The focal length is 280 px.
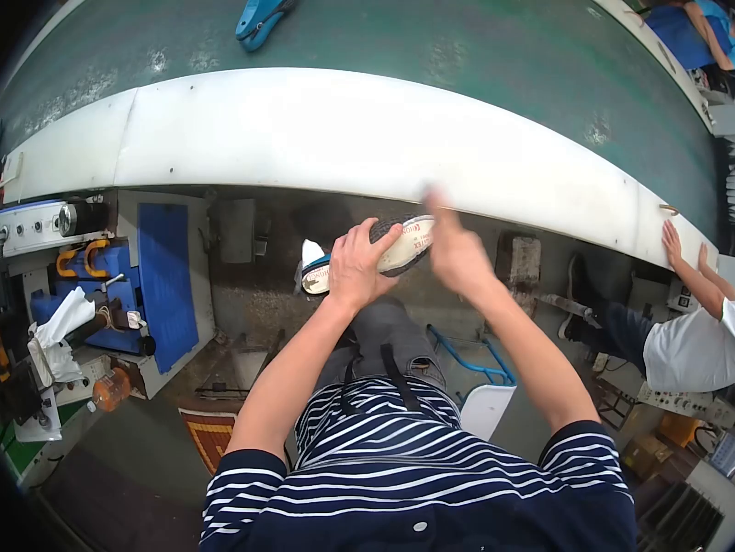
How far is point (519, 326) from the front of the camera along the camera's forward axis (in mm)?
338

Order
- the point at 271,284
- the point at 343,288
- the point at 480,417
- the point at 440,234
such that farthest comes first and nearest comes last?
the point at 271,284
the point at 480,417
the point at 343,288
the point at 440,234

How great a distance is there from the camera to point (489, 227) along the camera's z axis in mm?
1360

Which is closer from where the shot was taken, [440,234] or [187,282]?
[440,234]

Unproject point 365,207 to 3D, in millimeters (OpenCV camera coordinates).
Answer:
(-13, -311, 1262)

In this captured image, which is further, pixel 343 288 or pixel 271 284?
pixel 271 284

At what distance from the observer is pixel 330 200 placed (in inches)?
47.90

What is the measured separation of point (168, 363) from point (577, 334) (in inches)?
80.35

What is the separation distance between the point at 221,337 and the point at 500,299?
50.48 inches

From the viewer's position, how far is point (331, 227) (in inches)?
49.07

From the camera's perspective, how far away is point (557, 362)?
0.302 metres

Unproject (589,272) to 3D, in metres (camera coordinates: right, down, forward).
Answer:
(1.339, -0.019, 1.328)

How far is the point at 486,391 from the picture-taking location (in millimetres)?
924

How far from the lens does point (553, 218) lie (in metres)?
0.530

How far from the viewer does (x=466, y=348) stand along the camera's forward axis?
51.48 inches

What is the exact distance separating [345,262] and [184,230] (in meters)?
0.870

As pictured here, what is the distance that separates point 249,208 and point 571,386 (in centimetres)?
113.5

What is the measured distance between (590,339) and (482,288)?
148.7cm

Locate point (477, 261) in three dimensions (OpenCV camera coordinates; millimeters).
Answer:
(150, -20, 368)

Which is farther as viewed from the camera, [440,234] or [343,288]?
[343,288]

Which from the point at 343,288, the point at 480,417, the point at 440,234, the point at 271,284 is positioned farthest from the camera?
the point at 271,284

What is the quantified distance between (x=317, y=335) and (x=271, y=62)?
0.556 metres

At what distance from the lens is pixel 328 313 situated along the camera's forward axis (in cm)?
41.0
